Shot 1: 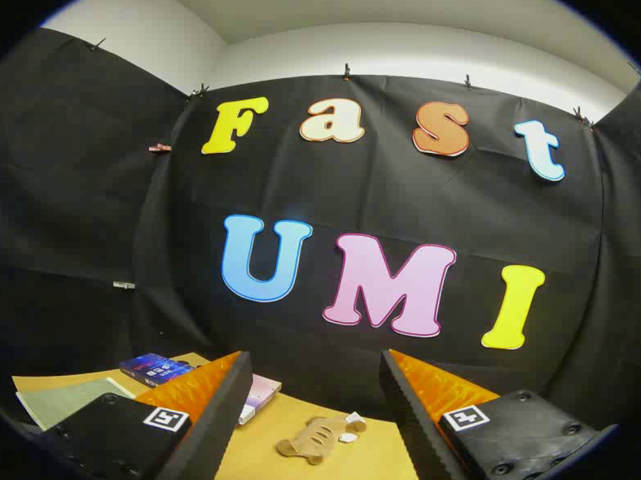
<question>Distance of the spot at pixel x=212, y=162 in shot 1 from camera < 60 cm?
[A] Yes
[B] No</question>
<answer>B</answer>
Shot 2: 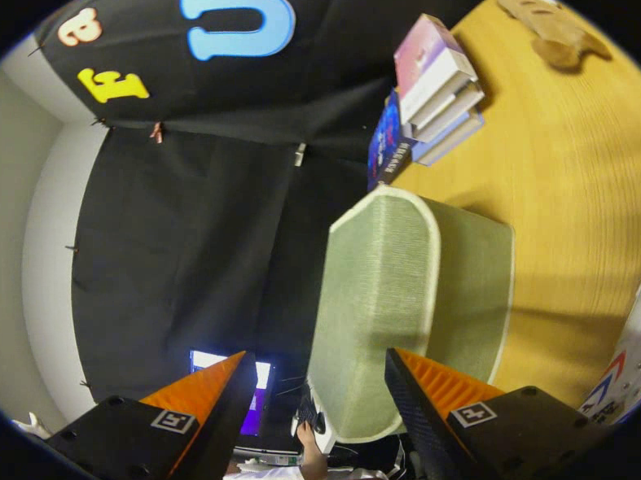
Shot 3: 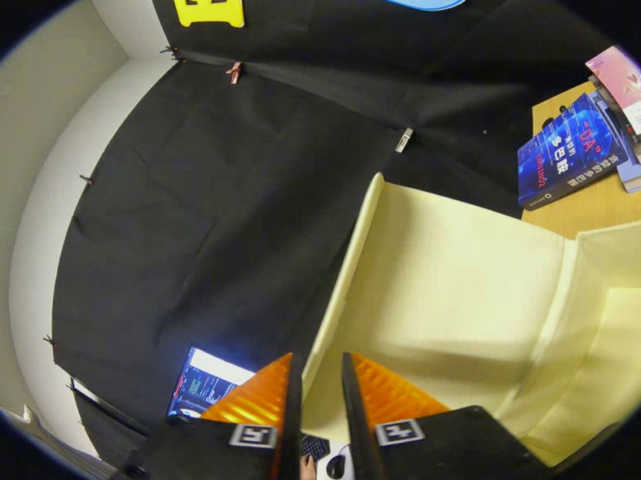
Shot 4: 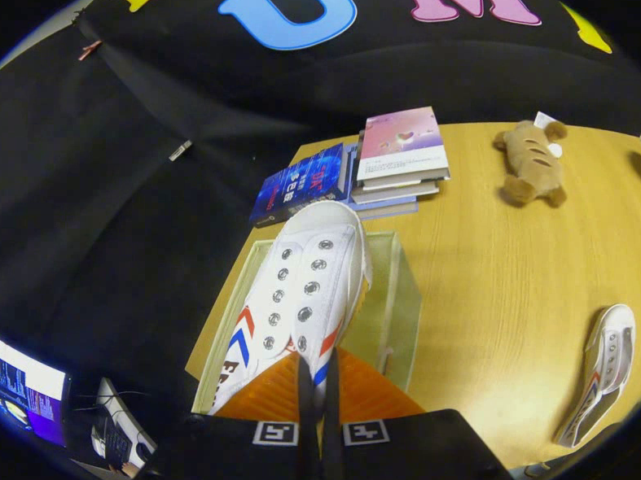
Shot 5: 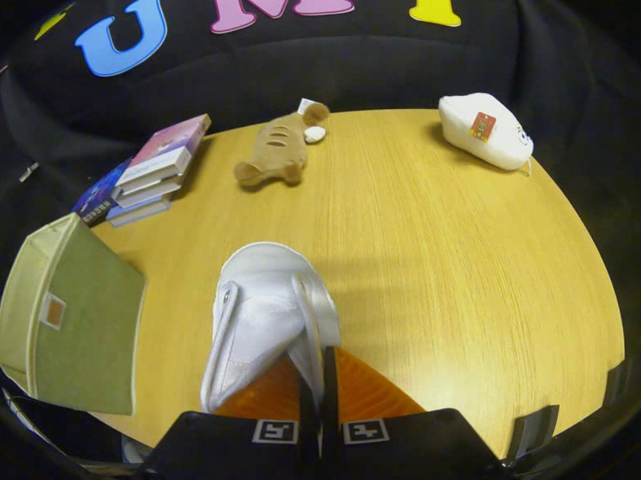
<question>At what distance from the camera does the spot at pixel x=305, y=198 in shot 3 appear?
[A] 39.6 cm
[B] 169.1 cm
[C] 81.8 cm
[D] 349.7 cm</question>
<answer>C</answer>
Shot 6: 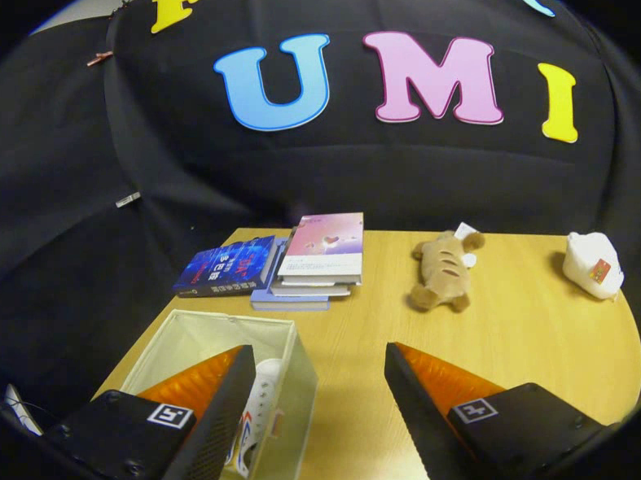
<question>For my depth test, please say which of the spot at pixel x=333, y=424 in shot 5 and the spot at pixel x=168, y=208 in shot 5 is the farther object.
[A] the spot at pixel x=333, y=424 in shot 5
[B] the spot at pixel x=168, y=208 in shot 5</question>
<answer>B</answer>
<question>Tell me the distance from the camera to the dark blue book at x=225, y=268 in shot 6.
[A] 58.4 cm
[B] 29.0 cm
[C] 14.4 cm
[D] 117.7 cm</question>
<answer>A</answer>
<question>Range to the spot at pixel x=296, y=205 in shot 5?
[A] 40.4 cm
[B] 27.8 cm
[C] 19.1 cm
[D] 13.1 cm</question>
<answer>A</answer>
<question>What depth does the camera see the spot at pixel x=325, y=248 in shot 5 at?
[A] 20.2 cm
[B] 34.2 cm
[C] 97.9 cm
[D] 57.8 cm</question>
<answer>B</answer>
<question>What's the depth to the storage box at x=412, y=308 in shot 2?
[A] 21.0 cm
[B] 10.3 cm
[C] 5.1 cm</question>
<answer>A</answer>
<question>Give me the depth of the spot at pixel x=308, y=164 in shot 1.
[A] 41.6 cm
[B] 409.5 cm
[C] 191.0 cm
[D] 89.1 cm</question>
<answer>D</answer>
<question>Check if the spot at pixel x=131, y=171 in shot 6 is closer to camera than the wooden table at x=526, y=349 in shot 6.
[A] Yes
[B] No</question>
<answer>B</answer>
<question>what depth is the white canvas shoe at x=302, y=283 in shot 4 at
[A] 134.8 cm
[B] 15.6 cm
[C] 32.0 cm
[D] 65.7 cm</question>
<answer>B</answer>
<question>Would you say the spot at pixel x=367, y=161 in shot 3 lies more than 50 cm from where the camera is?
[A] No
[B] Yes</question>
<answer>B</answer>
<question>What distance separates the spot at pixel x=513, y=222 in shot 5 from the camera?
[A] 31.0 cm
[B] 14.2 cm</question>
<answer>A</answer>
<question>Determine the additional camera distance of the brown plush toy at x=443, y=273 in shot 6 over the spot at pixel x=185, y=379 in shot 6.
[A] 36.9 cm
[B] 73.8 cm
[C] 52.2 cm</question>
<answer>A</answer>
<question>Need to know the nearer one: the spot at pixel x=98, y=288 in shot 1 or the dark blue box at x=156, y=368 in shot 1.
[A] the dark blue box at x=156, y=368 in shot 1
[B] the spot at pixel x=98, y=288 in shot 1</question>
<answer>A</answer>
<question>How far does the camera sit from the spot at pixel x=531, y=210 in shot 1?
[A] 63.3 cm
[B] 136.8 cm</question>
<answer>A</answer>
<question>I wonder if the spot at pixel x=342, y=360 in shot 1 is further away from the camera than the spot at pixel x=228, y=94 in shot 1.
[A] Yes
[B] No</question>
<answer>B</answer>
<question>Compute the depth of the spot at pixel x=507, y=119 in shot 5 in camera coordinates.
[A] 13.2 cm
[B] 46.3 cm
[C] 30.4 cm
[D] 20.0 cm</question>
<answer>C</answer>
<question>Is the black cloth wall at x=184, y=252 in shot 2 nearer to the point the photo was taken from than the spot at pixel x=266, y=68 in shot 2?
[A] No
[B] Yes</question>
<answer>A</answer>
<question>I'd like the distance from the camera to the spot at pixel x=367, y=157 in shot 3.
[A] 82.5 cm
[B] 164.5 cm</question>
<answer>A</answer>
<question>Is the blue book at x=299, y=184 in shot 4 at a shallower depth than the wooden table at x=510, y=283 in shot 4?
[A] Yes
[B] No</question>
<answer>B</answer>
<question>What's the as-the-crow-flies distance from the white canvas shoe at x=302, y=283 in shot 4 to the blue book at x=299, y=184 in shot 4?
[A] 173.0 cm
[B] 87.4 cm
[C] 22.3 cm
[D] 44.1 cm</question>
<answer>D</answer>
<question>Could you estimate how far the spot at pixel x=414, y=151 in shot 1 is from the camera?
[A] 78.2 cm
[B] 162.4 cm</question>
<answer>A</answer>
